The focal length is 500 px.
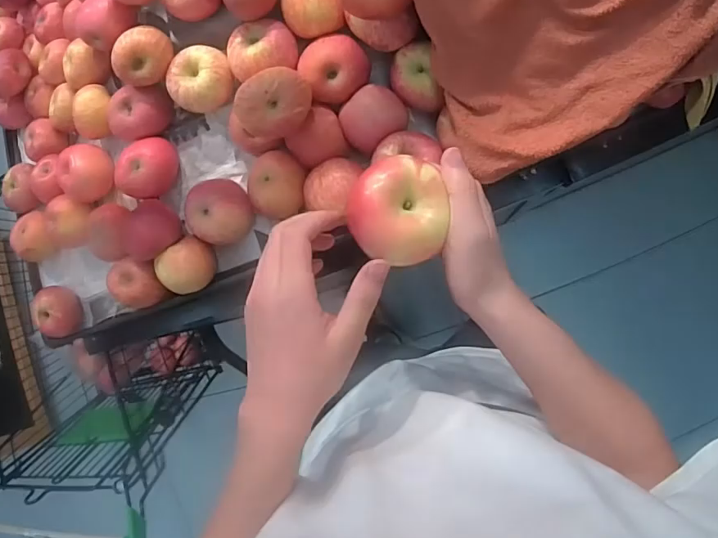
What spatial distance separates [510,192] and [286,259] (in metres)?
0.38

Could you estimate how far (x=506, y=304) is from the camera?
0.36 m

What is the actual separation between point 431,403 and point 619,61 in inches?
14.23

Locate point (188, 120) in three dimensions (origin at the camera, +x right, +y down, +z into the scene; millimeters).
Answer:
(-211, -188, 587)

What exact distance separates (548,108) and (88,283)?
25.22 inches

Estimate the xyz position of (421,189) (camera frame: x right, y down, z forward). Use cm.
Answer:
(4.4, -5.4, 34.1)

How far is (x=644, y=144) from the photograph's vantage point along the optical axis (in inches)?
22.97

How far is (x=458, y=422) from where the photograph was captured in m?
0.39

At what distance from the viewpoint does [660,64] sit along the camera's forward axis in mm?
386

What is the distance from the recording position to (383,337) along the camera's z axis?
4.378ft

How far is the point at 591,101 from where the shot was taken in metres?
0.44

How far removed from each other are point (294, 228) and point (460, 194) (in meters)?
0.12

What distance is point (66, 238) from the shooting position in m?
0.59

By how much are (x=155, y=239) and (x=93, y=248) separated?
0.10 metres

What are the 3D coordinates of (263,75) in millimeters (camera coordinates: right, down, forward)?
(-91, -194, 471)

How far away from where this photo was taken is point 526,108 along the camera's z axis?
46.2cm

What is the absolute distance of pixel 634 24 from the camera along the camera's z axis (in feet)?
1.25
